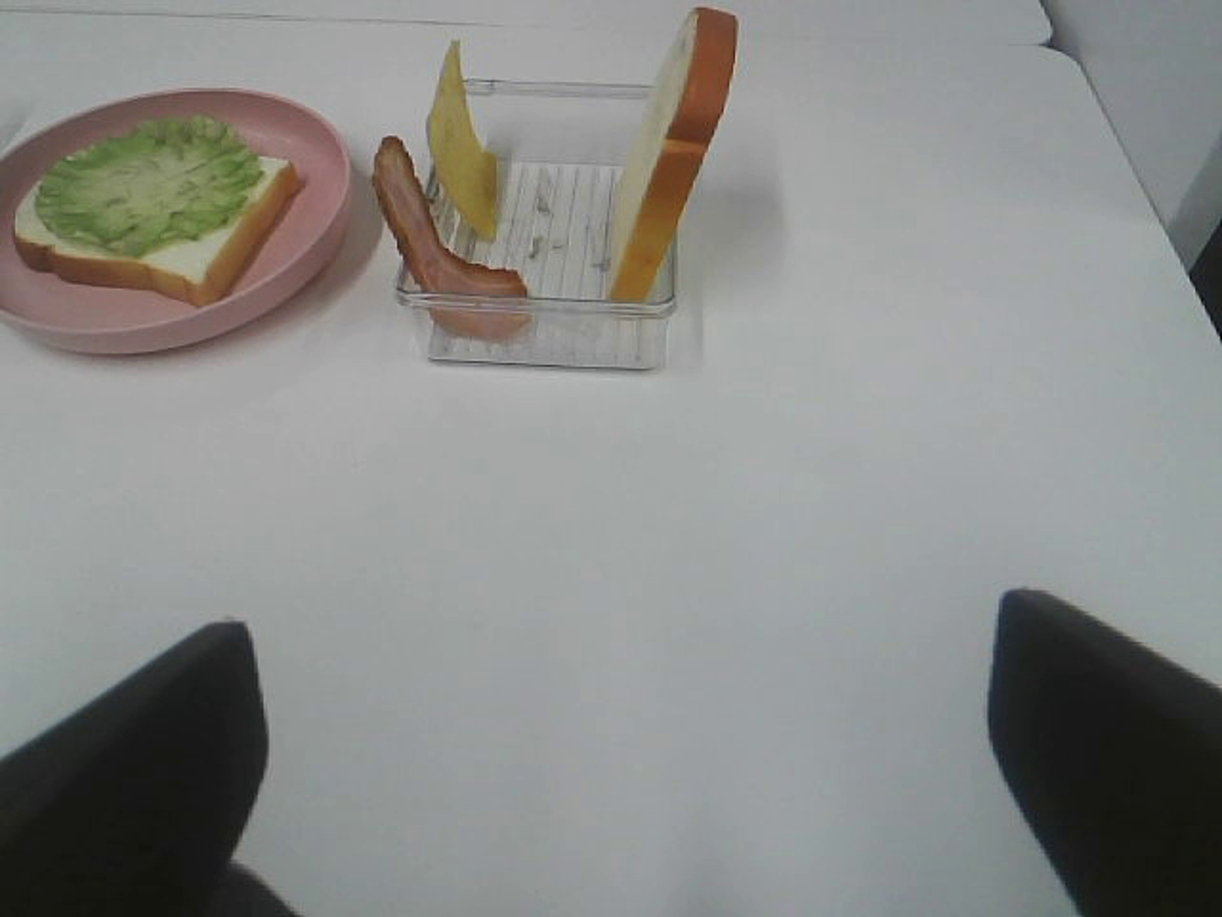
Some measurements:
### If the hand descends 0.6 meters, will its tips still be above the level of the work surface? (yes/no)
no

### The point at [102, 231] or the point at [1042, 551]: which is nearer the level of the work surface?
the point at [1042, 551]

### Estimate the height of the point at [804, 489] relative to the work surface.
0.000 meters

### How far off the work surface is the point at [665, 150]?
0.100 meters

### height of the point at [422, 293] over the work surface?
0.047 meters

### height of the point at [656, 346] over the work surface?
0.017 meters

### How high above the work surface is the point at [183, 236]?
0.025 meters

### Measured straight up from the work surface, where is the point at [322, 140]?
0.023 meters

